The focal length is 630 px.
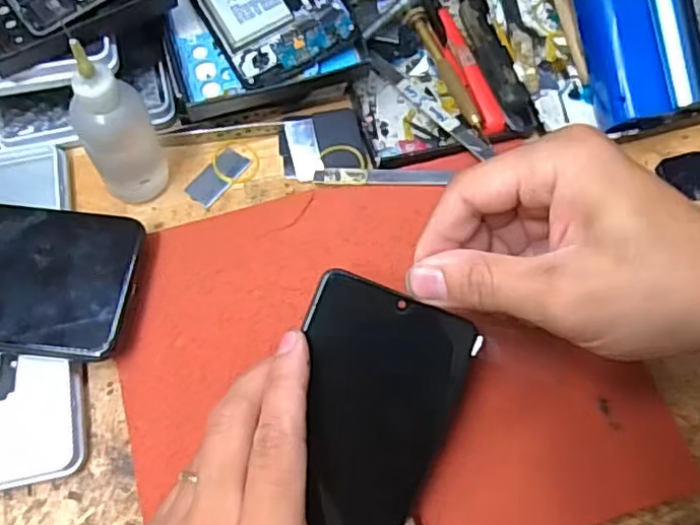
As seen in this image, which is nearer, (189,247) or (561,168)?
(561,168)

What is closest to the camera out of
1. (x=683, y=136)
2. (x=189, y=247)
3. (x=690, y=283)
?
(x=690, y=283)

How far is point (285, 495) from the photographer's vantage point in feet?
0.753

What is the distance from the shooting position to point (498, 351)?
1.040 feet

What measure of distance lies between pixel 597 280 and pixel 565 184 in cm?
3.7

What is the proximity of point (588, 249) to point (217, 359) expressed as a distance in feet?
0.608

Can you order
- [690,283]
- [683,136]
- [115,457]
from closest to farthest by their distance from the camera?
[690,283] < [115,457] < [683,136]

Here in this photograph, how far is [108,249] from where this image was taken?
1.027 ft

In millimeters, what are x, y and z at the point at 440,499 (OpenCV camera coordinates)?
(42, 110, 295)

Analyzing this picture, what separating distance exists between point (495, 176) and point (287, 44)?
15.7 cm

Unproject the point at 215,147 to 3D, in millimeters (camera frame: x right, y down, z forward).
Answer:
(-78, -67, 365)

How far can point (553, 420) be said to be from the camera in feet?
1.020

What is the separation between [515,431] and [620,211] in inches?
5.22

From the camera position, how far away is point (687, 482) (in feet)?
0.996

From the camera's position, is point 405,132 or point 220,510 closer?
point 220,510

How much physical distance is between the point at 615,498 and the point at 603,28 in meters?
0.248

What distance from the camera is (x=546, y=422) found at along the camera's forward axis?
1.018 ft

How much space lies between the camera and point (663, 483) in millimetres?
303

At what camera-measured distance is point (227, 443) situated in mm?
240

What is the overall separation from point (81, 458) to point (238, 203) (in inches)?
6.06

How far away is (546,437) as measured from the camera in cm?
30.9

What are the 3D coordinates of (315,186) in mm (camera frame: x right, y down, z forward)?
(-20, -43, 357)

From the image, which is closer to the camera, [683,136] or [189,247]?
[189,247]
